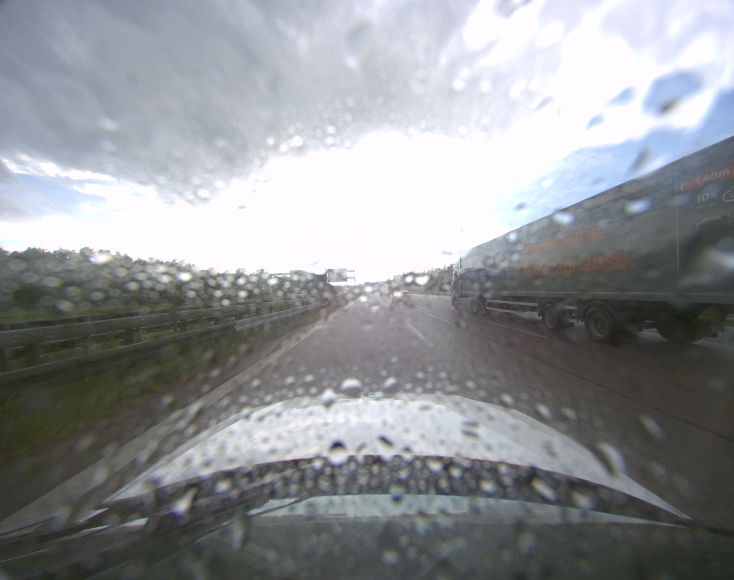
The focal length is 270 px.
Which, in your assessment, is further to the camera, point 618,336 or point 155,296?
point 155,296

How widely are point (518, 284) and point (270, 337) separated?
9.92m

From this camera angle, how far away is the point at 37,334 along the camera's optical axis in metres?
3.27

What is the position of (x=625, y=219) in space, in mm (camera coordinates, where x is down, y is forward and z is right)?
(-1628, 6607, 6087)

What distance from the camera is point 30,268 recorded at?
172 ft

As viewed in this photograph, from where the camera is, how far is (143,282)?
57.8 metres

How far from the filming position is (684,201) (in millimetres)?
5322

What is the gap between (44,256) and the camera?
184ft

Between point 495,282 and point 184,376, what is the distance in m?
13.3

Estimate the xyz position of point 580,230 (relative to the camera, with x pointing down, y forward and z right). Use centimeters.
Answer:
(-167, 798, 607)

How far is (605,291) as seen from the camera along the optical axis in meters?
7.21

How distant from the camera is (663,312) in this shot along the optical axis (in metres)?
5.64

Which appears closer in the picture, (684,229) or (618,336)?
(684,229)

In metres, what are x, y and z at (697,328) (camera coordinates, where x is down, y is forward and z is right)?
(0.77, 5.38, 6.37)

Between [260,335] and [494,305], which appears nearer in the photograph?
[260,335]

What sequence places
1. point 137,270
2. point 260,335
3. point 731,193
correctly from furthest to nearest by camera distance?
point 137,270 → point 260,335 → point 731,193

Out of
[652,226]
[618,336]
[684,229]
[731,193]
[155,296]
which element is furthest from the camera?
[155,296]

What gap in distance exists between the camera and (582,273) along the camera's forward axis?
7.88 metres

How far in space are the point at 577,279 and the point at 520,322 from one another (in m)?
3.99

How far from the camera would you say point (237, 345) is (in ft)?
22.9

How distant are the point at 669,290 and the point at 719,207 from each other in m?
1.68

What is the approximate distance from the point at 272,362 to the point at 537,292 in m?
9.41

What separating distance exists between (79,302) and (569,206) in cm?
7083
